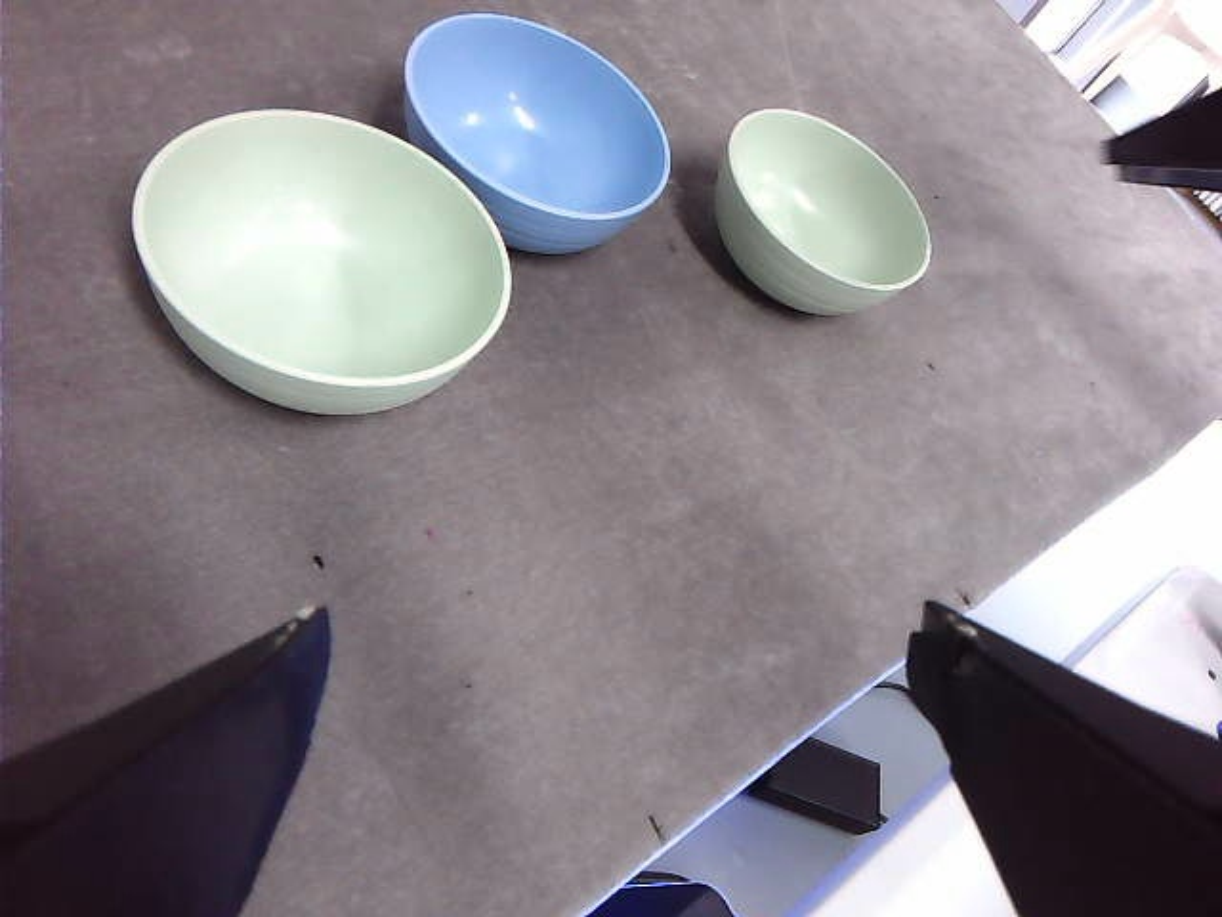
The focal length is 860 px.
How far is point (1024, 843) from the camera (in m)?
0.105
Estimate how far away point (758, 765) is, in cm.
35.2
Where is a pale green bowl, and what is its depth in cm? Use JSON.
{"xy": [329, 268], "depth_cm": 38.6}
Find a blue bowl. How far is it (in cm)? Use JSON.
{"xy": [554, 138], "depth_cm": 49.2}
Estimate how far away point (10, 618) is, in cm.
27.1
